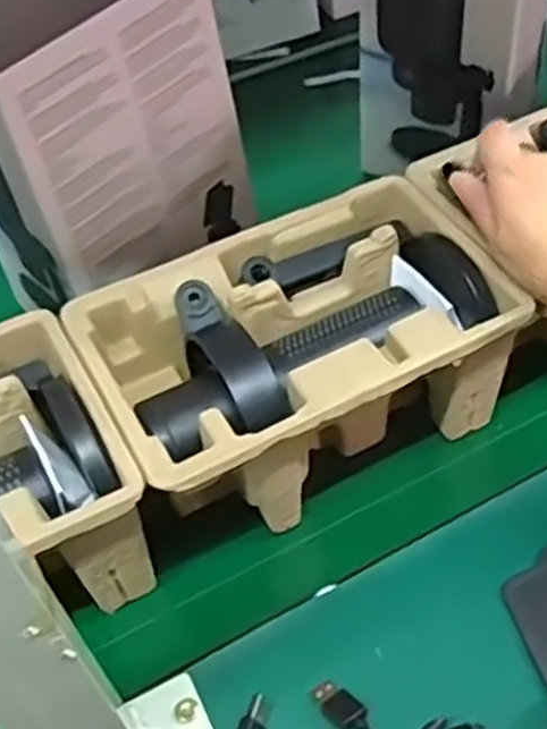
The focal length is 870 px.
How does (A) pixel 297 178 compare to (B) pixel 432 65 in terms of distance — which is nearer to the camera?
(B) pixel 432 65

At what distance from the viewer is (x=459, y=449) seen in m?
0.540

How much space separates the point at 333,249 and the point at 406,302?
0.059m

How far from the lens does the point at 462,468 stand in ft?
1.786

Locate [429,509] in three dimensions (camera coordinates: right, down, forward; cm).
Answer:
(10.0, 9.3, 54.7)

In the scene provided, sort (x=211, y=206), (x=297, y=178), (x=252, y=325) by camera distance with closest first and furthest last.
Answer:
(x=252, y=325) < (x=211, y=206) < (x=297, y=178)

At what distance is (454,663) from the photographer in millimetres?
435

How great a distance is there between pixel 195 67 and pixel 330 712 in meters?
0.371

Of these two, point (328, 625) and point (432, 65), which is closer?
point (328, 625)

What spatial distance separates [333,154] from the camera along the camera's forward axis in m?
0.902

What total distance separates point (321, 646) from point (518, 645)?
0.102 m

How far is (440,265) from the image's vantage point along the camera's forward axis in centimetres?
49.9

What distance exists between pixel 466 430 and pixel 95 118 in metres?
0.280

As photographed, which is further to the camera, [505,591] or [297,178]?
[297,178]

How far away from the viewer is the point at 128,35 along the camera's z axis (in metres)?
0.486

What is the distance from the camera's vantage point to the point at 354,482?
0.539 meters

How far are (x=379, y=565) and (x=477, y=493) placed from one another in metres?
0.104

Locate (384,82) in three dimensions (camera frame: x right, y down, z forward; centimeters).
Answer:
(8.3, -21.0, 64.8)

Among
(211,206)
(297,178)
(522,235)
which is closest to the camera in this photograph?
(522,235)

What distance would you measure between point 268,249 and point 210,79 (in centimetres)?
11.2

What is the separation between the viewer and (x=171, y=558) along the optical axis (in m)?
0.508

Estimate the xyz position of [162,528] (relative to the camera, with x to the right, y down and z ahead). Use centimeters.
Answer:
(-6.4, 9.6, 51.0)

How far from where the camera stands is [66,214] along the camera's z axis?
0.498m
